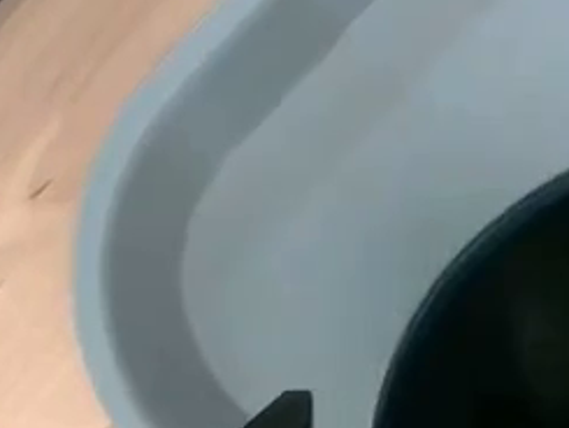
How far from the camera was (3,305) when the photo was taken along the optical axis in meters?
0.190

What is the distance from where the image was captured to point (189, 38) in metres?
0.177

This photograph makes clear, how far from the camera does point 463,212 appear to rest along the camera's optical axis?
183mm

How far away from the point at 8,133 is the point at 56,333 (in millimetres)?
51

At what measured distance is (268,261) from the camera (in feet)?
0.611

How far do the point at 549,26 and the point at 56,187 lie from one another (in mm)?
126

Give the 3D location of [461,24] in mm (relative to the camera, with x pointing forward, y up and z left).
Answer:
(184, 45, -43)

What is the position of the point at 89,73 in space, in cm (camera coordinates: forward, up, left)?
(19.0, 3.4, 4.7)

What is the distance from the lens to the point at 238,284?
0.187 meters

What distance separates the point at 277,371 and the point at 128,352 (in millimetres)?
37

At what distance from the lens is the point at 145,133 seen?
0.577ft

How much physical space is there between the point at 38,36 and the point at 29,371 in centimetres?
8.3

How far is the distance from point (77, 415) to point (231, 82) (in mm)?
90

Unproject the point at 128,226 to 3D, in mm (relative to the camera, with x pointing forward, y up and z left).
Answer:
(177, -3, 36)

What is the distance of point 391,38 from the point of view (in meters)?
0.186

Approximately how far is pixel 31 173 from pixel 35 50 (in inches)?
1.19

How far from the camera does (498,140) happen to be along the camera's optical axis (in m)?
0.182

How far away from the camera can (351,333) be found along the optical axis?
0.183m
